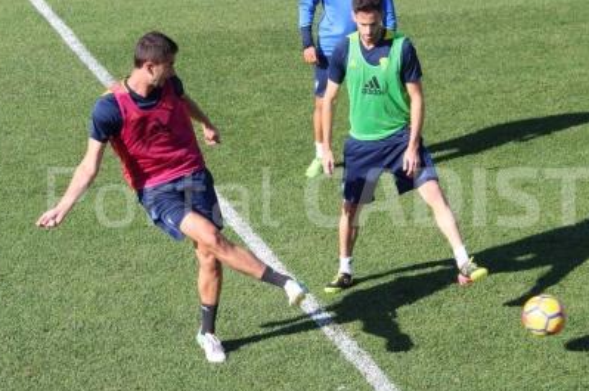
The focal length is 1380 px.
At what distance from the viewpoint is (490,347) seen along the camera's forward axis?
9801 millimetres

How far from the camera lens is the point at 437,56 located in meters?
17.3

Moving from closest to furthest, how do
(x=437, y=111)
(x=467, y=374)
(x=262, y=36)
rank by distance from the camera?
(x=467, y=374) → (x=437, y=111) → (x=262, y=36)

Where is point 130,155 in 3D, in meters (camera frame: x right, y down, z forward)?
(-1.15, -0.28, 9.73)

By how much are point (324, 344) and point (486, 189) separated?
3.58 m

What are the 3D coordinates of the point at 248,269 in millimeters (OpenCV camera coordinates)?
(-318, 514, 9637)

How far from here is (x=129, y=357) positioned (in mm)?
9881

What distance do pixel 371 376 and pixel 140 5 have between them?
12.0 meters

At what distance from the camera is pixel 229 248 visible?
378 inches

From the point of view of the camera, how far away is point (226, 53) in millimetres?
17709

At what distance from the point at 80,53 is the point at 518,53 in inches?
221

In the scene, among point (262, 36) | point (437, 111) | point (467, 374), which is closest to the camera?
point (467, 374)

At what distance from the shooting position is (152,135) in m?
9.66

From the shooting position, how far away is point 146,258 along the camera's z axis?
11636 millimetres

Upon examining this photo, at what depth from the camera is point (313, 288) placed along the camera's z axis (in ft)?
36.2

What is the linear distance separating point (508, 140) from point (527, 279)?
358cm

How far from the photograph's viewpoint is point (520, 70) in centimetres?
1672

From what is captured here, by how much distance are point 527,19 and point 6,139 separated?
7.65 meters

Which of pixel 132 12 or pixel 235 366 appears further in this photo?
pixel 132 12

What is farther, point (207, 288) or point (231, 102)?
point (231, 102)

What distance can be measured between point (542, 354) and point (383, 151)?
7.01ft

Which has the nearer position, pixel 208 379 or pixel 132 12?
pixel 208 379

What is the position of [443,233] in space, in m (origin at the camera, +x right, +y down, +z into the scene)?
(1.18, 0.30, 10.89)
